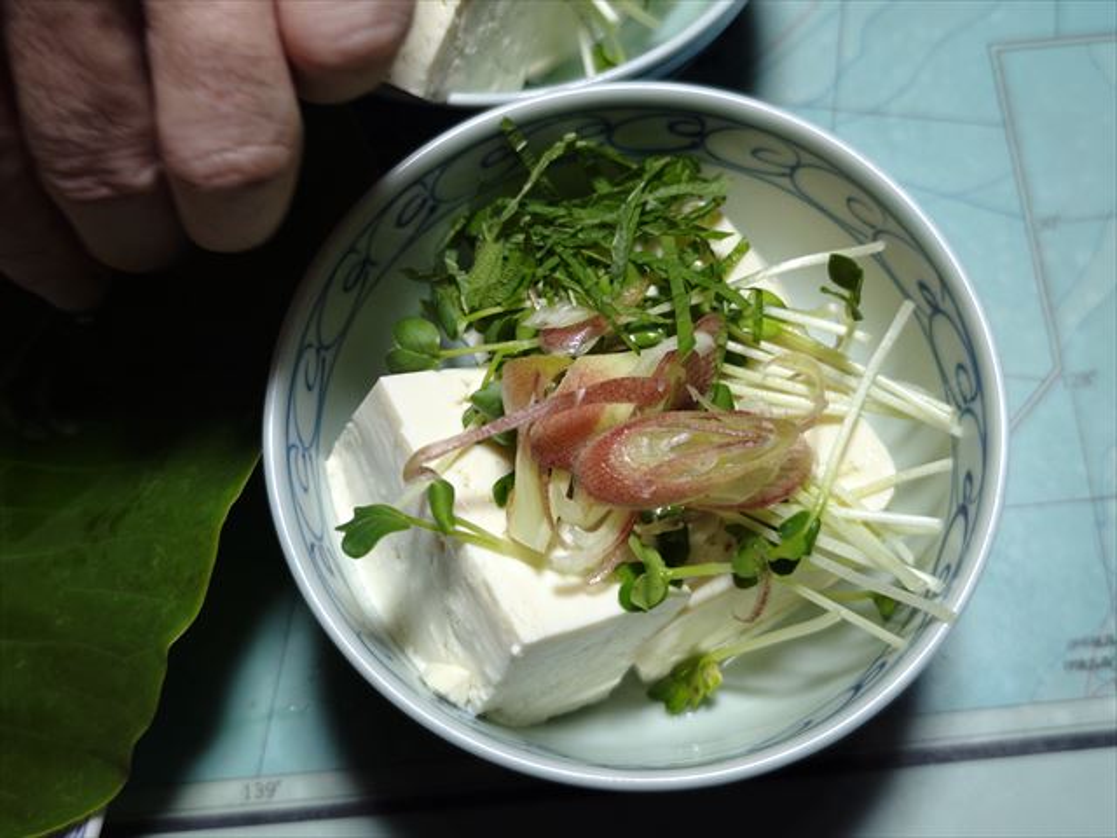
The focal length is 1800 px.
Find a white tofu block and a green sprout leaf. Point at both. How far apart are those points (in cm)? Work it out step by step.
White tofu block: at (473, 587), depth ≈ 28.0 cm
Green sprout leaf: at (688, 685), depth ≈ 30.3 cm
Difference across the image ≈ 4.0 cm
Depth difference = 30.3 - 28.0 = 2.3 cm
Distance = sqrt(difference across the image^2 + depth difference^2) = sqrt(4.0^2 + 2.3^2) = 4.6 cm
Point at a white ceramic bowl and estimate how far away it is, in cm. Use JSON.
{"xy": [777, 224], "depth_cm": 32.1}
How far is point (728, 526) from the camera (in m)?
0.291
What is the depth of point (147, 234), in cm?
28.0
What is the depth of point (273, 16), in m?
0.253
